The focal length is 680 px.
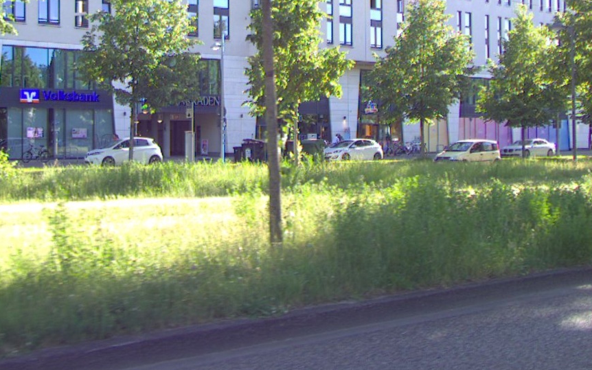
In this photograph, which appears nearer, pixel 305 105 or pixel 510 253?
pixel 510 253

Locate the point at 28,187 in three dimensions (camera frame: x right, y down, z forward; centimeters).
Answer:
(-591, 10, 1433)

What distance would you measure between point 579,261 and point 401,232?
6.85ft

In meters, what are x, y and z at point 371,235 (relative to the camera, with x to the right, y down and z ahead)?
(0.70, 0.46, 6.91)

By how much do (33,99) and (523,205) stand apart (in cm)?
3753

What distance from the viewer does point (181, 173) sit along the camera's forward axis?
53.8ft

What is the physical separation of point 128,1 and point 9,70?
85.4 ft

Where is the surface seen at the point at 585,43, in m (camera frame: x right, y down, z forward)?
(13.32, -6.48, 34.06)

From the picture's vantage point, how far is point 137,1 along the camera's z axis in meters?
28.4

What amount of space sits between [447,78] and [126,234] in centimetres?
3597

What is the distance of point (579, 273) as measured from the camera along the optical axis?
7.63 metres

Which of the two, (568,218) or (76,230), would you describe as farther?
(568,218)

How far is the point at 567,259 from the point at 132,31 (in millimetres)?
25561

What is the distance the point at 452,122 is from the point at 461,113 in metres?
1.88

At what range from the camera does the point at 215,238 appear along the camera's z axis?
711 cm

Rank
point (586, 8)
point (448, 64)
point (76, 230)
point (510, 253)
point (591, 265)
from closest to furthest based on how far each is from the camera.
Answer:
point (76, 230) → point (510, 253) → point (591, 265) → point (586, 8) → point (448, 64)

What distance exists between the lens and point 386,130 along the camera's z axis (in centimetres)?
6067

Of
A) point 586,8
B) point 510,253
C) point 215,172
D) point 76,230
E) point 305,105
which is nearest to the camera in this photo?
point 76,230

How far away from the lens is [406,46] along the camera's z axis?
1608 inches

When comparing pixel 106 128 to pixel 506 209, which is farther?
pixel 106 128

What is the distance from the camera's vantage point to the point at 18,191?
539 inches

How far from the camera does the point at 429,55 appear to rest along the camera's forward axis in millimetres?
40301

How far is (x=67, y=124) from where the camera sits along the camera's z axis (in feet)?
138
